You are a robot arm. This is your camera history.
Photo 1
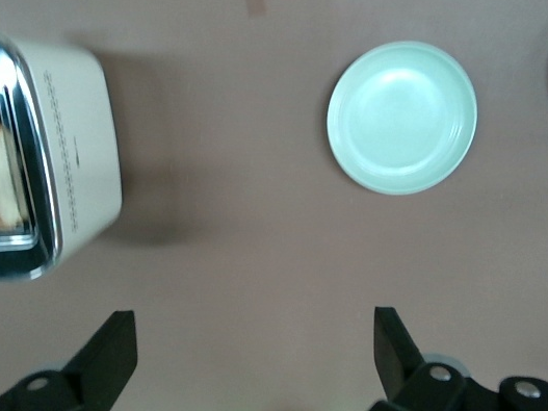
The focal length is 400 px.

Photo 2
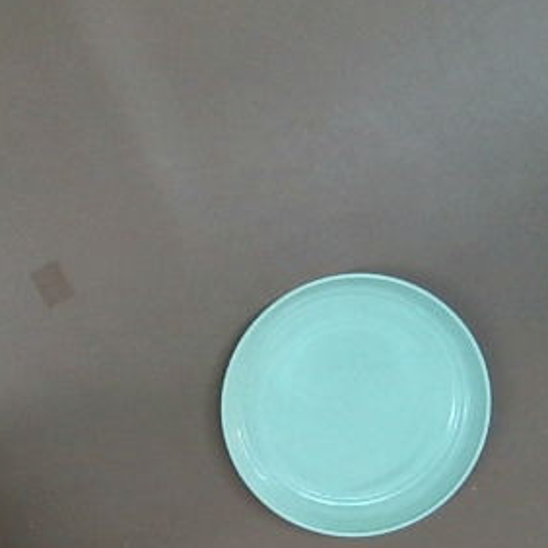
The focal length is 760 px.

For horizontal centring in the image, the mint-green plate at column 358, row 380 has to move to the left.
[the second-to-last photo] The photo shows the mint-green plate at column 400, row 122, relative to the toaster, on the right.
